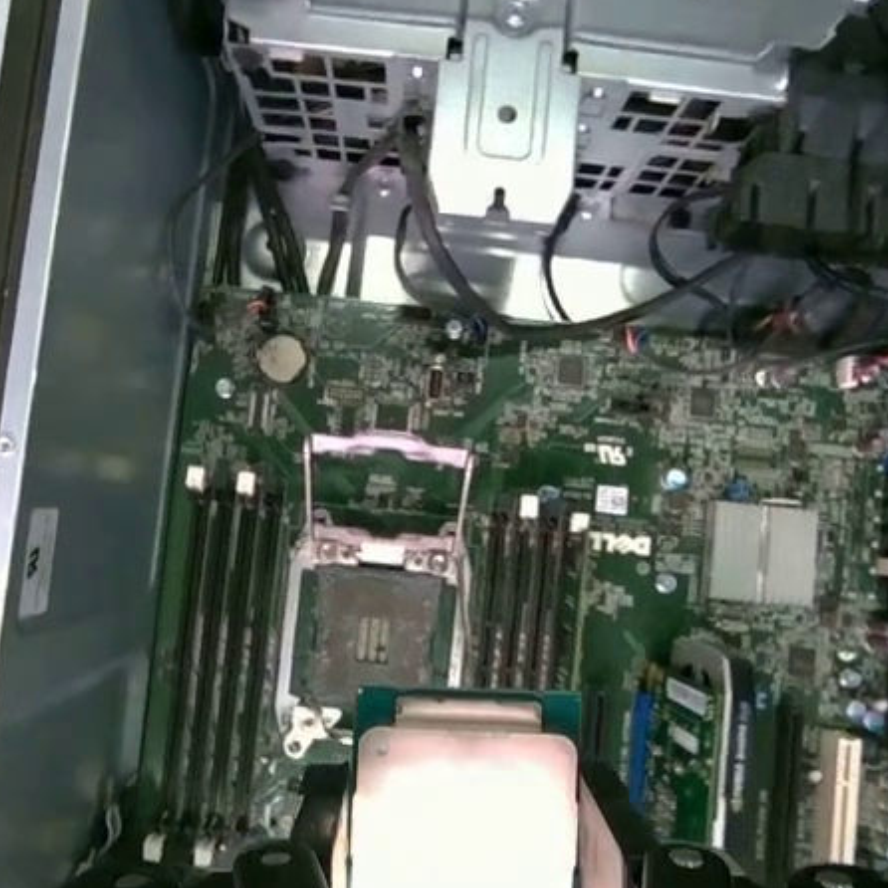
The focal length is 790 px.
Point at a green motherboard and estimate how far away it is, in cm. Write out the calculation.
Position in the image: (419, 502)
Edge pixels: (163, 563), (868, 618)
Span in pixels = √((868 − 163)² + (618 − 563)²) = 707 px
Real span ≈ 30.0 cm
Depth = focal length × real span ÷ span in pixels = 790 × 30.0 ÷ 707 = 33.5 cm
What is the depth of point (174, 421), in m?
0.328
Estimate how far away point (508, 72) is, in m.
0.262
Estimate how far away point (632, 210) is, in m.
0.363
